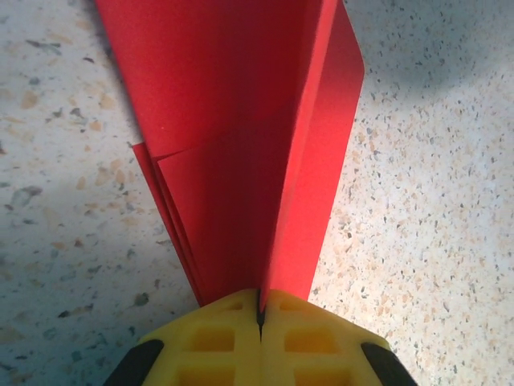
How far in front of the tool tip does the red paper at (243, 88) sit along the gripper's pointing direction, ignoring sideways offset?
Approx. 3.5 centimetres.

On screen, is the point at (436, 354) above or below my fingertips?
Below.

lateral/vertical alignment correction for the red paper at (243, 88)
Left 0.6 centimetres, up 5.7 centimetres.

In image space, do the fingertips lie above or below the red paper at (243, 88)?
Below.

